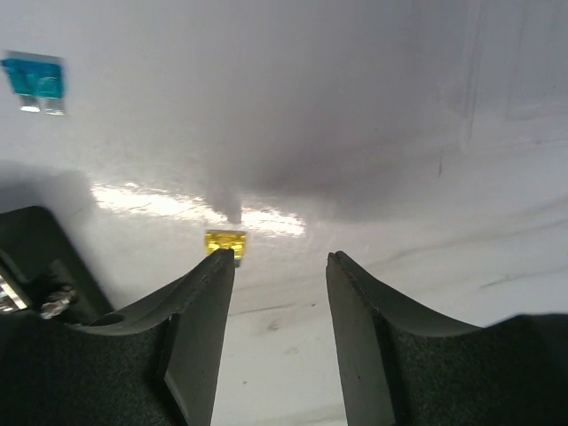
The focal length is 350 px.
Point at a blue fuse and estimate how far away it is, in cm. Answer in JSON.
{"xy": [34, 79], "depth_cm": 12.6}
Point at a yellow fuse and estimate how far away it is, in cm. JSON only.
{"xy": [233, 240], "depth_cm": 16.7}
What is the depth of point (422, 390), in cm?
5.6
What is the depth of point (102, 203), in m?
0.154
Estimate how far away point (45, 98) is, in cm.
13.1
